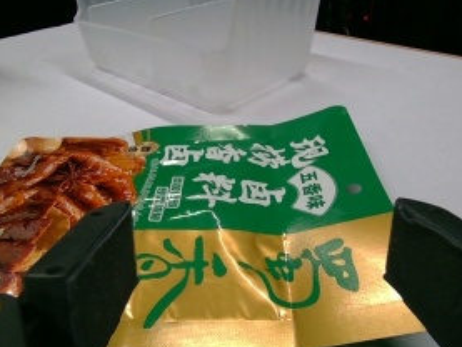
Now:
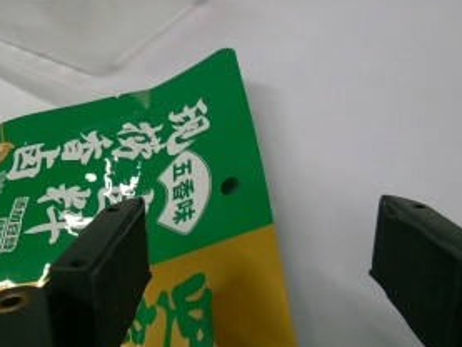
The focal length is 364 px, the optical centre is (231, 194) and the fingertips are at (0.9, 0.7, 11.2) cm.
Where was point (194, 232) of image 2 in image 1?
[327, 214]
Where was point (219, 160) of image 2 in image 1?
[341, 173]
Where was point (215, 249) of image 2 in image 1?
[348, 224]
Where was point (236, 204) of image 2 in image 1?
[361, 199]
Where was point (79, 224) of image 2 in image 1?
[229, 199]
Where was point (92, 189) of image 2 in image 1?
[236, 179]
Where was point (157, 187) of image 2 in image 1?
[287, 186]
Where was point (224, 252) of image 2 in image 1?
[356, 226]
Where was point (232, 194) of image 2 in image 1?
[357, 193]
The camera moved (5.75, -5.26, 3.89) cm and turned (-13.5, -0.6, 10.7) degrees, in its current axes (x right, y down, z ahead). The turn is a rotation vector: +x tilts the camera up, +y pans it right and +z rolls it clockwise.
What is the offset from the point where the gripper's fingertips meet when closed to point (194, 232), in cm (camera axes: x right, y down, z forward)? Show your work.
Same point in image 1: (327, 214)
Lens distortion: small
Corrected for the turn = (327, 214) rotated by (13.5, 0.6, -10.7) degrees = (327, 109)
Disparity in x = 327 - 194 = 133 px
Pixels from centre = 327 - 231 = 96 px
Depth = (focal length * move right - pixels from centre * move ahead) / disparity = (364 * 5.75 - 96 * 3.89) / 133 = (2093 - 373.44) / 133 = 1719.56 / 133 = 12.9 cm
Right of the camera = (x - centre x) * depth / focal length = (194 - 231) * 12.9 / 364 = -1.3 cm
Down from the camera = (y - centre y) * depth / focal length = (232 - 194) * 12.9 / 364 = 1.3 cm
From the fingertips = (right, down, depth) - fingertips = (-1.3, 1.3, 12.9) - (0.9, 0.7, 11.2) = (-2.2, 0.6, 1.7) cm
Between the fingers? maybe
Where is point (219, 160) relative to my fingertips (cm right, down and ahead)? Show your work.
Same point in image 1: (341, 173)
Lens distortion: small
Corrected for the turn = (341, 173) rotated by (13.5, 0.6, -10.7) degrees = (336, 62)
Disparity in x = 336 - 219 = 117 px
Pixels from centre = 336 - 231 = 105 px
Depth = (focal length * move right - pixels from centre * move ahead) / disparity = (364 * 5.75 - 105 * 3.89) / 117 = (2093 - 408.45) / 117 = 1684.55 / 117 = 14.4 cm
Right of the camera = (x - centre x) * depth / focal length = (219 - 231) * 14.4 / 364 = -0.5 cm
Down from the camera = (y - centre y) * depth / focal length = (160 - 194) * 14.4 / 364 = -1.3 cm
From the fingertips = (right, down, depth) - fingertips = (-0.5, -1.3, 14.4) - (0.9, 0.7, 11.2) = (-1.4, -2.0, 3.2) cm
Between the fingers? no
